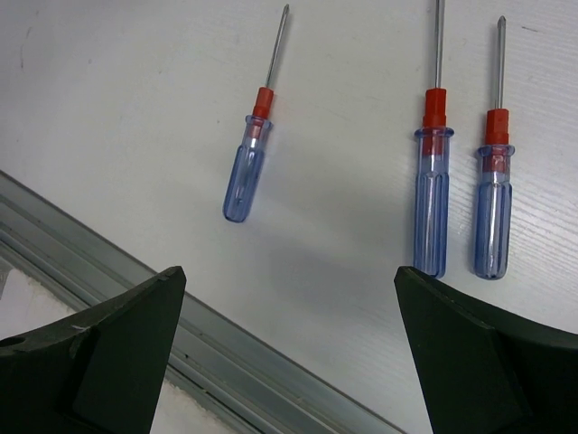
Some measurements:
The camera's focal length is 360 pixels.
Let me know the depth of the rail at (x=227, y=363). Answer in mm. ~293 millimetres.
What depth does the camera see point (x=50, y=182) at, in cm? ~35.9 centimetres.
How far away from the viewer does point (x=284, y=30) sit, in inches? ~10.5 inches.
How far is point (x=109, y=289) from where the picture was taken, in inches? ~13.3 inches.
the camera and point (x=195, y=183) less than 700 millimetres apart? Yes.
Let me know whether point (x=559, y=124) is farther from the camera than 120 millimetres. Yes.
